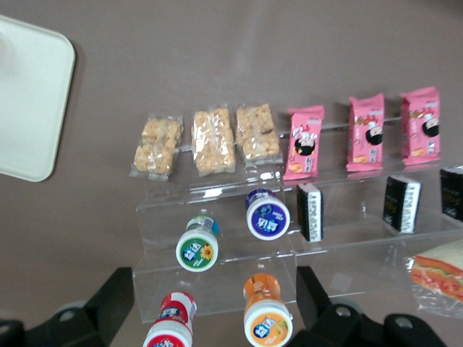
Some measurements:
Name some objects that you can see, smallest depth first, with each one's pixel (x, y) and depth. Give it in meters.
- orange bottle: [267, 320]; 0.312 m
- wrapped sandwich: [440, 268]; 0.352 m
- black box: [309, 197]; 0.383 m
- black box: [402, 193]; 0.390 m
- pink snack package: [367, 116]; 0.444 m
- pink snack package: [419, 108]; 0.445 m
- pink snack package: [303, 154]; 0.451 m
- white tray: [37, 63]; 0.484 m
- clear acrylic display stand: [357, 252]; 0.542 m

